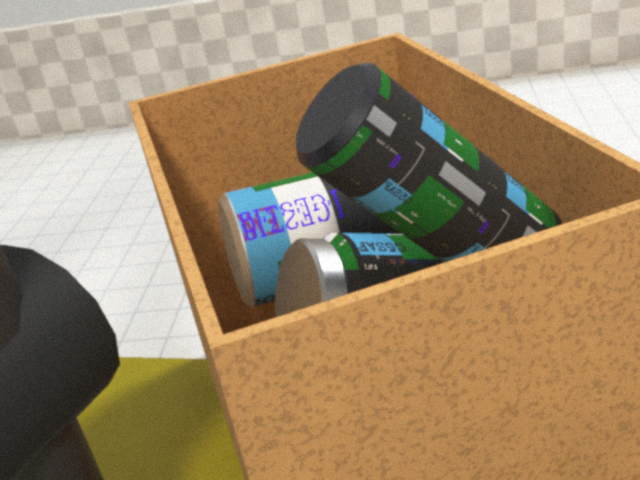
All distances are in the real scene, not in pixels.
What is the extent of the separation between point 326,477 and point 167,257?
0.501 metres

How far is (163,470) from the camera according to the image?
1.728 feet

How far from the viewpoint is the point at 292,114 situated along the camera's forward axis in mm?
557

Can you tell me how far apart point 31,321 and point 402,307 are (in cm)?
14.4

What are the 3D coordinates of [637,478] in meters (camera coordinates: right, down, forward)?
(0.158, 0.119, 0.383)

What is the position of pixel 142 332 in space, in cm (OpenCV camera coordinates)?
(-15.6, 8.1, 67.6)

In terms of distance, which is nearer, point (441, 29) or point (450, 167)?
point (450, 167)

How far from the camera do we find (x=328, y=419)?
11.87 inches

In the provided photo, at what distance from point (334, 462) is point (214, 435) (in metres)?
0.254

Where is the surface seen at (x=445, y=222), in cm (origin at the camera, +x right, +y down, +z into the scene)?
(5.6, -0.8, 34.0)

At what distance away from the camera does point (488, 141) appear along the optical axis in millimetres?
458

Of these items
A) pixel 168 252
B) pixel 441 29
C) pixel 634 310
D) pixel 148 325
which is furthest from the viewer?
pixel 441 29

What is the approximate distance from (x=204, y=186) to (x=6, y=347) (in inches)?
11.22

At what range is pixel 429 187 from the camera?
329 mm

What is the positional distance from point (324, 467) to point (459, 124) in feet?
0.851

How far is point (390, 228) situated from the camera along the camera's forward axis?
0.472 meters

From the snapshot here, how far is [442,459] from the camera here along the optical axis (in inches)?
13.08

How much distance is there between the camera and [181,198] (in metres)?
0.560

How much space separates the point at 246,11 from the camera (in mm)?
1038

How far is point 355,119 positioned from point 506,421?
0.146m

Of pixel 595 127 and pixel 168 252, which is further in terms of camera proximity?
pixel 595 127

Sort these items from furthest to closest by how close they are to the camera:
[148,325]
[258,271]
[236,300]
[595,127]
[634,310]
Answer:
[595,127], [148,325], [236,300], [258,271], [634,310]
